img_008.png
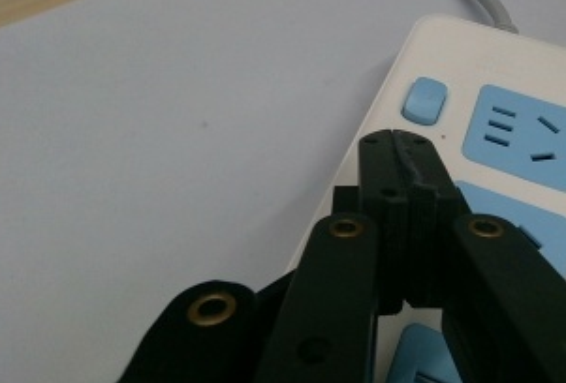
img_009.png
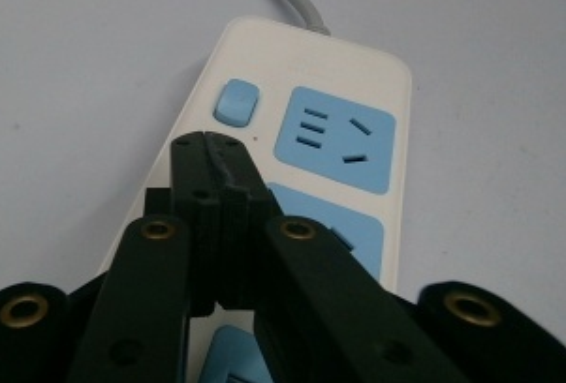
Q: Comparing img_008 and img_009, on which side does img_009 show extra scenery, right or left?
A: Right
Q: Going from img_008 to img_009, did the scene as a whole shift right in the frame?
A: No
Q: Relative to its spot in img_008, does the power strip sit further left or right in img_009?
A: Left
